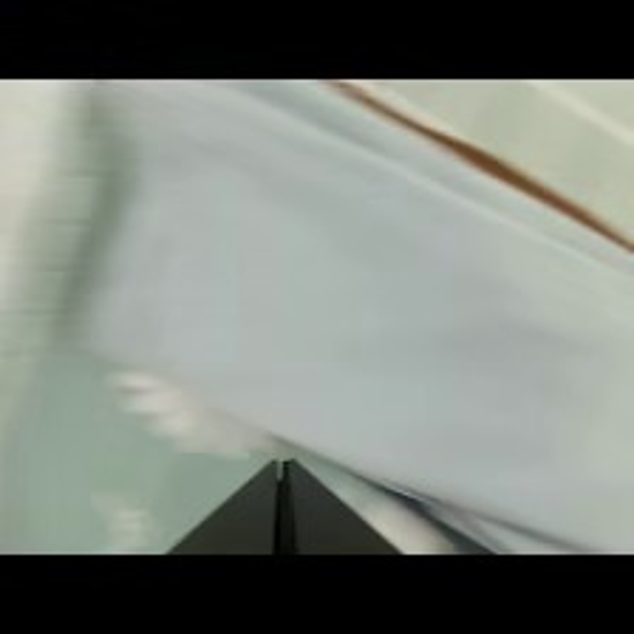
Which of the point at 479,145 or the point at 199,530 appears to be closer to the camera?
the point at 199,530

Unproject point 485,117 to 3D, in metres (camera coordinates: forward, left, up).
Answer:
(0.401, -0.129, 0.145)

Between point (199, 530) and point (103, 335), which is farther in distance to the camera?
point (103, 335)

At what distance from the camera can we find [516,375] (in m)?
0.42

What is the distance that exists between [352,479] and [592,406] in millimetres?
163

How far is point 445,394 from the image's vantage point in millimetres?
429

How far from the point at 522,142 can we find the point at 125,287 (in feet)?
0.89

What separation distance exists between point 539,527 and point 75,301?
353 millimetres

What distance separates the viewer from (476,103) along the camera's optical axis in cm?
40.0

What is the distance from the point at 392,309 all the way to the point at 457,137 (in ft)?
0.38

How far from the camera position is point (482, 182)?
0.41 meters

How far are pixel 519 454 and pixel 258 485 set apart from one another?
0.30 m

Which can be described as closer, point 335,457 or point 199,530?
point 199,530

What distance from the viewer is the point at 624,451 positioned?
41.7 centimetres

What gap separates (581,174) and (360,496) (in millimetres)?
251

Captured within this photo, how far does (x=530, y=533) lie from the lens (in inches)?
17.15

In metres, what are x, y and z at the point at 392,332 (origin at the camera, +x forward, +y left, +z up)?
(0.427, -0.077, 0.013)

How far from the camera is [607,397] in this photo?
414 mm

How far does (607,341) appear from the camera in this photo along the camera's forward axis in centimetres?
40.9

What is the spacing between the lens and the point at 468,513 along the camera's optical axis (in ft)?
1.45

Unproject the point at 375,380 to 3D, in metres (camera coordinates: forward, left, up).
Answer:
(0.434, -0.067, -0.019)
